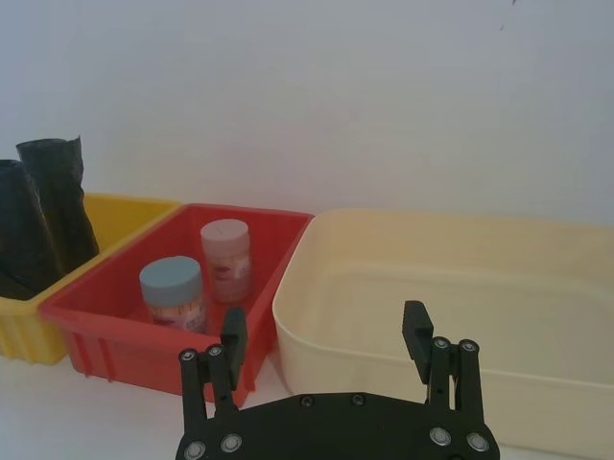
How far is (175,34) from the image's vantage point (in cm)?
48.8

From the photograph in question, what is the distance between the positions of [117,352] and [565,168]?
52.3cm

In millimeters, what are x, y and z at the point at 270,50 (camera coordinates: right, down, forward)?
(-47, -225, 473)

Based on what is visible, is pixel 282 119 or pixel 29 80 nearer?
pixel 282 119

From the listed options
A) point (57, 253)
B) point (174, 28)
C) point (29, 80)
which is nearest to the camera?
point (57, 253)

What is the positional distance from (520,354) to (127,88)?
0.58 m

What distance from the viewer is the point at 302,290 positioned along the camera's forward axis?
389mm

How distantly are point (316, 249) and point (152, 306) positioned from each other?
197mm

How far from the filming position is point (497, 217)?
0.45 meters

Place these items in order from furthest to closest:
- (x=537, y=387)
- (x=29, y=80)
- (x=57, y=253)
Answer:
1. (x=29, y=80)
2. (x=57, y=253)
3. (x=537, y=387)

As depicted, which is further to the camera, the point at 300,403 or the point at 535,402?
the point at 535,402

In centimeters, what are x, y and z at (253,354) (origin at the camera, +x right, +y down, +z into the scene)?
(-4.2, 9.8, 29.5)

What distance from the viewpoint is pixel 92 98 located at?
0.55 metres

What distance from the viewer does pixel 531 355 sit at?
1.143 ft

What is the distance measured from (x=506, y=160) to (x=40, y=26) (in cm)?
65.0

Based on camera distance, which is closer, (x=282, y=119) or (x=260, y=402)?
(x=260, y=402)

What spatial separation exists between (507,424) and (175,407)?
0.24m

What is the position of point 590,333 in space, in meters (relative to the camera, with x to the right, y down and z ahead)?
(0.283, 0.104, 0.375)

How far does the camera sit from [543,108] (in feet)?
1.44

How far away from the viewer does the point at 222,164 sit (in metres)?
0.55

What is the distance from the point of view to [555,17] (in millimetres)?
403

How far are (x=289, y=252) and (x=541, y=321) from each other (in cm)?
27.2

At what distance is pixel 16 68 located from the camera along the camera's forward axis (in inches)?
21.80
